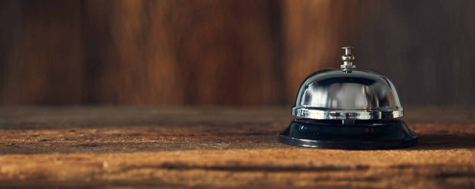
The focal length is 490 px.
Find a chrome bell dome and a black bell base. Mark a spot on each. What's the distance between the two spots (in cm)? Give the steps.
Chrome bell dome: at (347, 94), depth: about 29.8 cm
Black bell base: at (349, 134), depth: about 29.8 cm
Difference across the image: about 2.4 cm
Depth difference = 29.8 - 29.8 = 0.0 cm
Distance = sqrt(difference across the image^2 + depth difference^2) = sqrt(2.4^2 + 0.0^2) = 2.4 cm
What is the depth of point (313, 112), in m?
0.303
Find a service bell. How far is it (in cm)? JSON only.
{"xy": [348, 110], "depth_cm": 29.5}
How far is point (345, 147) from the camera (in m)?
0.295
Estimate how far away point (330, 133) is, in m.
0.301
